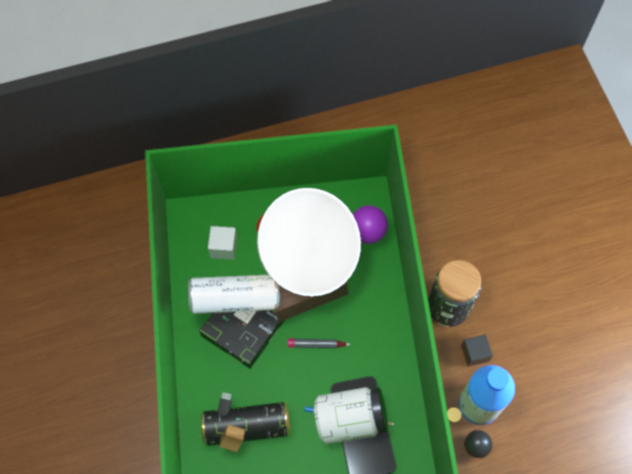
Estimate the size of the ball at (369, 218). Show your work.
Physical size ≈ 5.9 cm
Opposite edges: (366, 206), (377, 241)
Apparent size = √((377 - 366)² + (241 - 206)²) = 37 px
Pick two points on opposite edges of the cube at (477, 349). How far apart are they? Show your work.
Physical size ≈ 4.0 cm
Opposite edges: (464, 353), (488, 347)
Apparent size = √((488 - 464)² + (353 - 347)²) = 25 px
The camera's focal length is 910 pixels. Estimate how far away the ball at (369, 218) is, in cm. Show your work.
Depth = focal length × physical size / apparent size = 910 × 5.9 / 37 = 145.1 cm
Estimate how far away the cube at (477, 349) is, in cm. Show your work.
Depth = focal length × physical size / apparent size = 910 × 4.0 / 25 = 145.6 cm
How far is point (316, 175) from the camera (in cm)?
156.0
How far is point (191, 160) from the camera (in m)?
1.459
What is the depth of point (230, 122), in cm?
158.7
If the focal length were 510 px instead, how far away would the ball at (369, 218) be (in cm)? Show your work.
Depth = focal length × physical size / apparent size = 510 × 5.9 / 37 = 81.3 cm
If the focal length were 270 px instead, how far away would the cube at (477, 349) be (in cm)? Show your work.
Depth = focal length × physical size / apparent size = 270 × 4.0 / 25 = 43.2 cm
